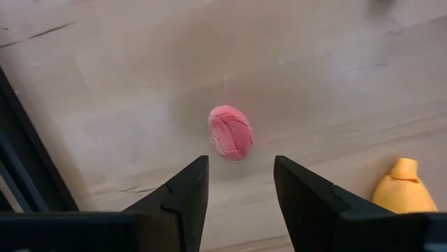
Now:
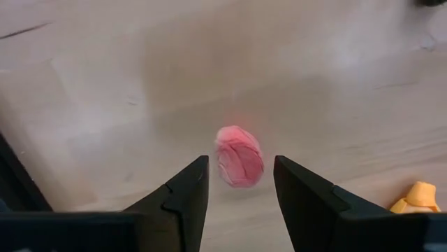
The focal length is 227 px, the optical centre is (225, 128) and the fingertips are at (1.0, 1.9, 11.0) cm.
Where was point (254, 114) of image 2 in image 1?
[244, 95]
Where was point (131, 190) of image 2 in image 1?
[138, 171]
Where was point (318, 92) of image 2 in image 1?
[301, 76]
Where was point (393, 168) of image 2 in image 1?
[375, 145]
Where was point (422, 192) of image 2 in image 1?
[405, 167]
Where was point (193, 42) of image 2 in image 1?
[193, 34]
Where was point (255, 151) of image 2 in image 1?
[244, 124]
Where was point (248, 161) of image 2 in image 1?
[237, 133]
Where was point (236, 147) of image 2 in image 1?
[227, 120]
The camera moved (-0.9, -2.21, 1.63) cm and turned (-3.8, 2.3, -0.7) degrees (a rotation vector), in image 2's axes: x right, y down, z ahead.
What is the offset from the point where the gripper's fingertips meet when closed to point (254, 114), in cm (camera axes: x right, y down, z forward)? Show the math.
Match in image 1: (244, 95)
Lens distortion: small
Corrected for the turn = (244, 95) rotated by (3.8, -2.3, 0.7) degrees = (236, 80)
Shift in y = 80 - 114 = -34 px
Pixels from centre = 80 - 128 = -48 px
Depth = (focal length * move down - pixels from centre * move ahead) / shift = (227 * (-2.21) - (-48) * 1.63) / (-34) = (-501.67 - (-78.24)) / (-34) = -423.43 / (-34) = 12.5 cm
Right of the camera = (x - centre x) * depth / focal length = (254 - 225) * 12.5 / 227 = 1.6 cm
Down from the camera = (y - centre y) * depth / focal length = (114 - 128) * 12.5 / 227 = -0.8 cm
From the fingertips = (right, down, depth) - fingertips = (1.6, -0.8, 12.5) - (1.0, 1.9, 11.0) = (0.6, -2.7, 1.5) cm
Between the fingers? no
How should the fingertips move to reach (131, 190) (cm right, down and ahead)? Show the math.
Match in image 1: (138, 171)
Lens distortion: small
Corrected for the turn = (138, 171) rotated by (3.8, -2.3, 0.7) degrees = (128, 155)
Shift in y = 155 - 190 = -35 px
Pixels from centre = 155 - 128 = 27 px
Depth = (focal length * move down - pixels from centre * move ahead) / shift = (227 * (-2.21) - 27 * 1.63) / (-35) = (-501.67 - 44.01) / (-35) = -545.68 / (-35) = 15.6 cm
Right of the camera = (x - centre x) * depth / focal length = (131 - 225) * 15.6 / 227 = -6.5 cm
Down from the camera = (y - centre y) * depth / focal length = (190 - 128) * 15.6 / 227 = 4.3 cm
From the fingertips = (right, down, depth) - fingertips = (-6.5, 4.3, 15.6) - (1.0, 1.9, 11.0) = (-7.5, 2.4, 4.6) cm
Between the fingers? no
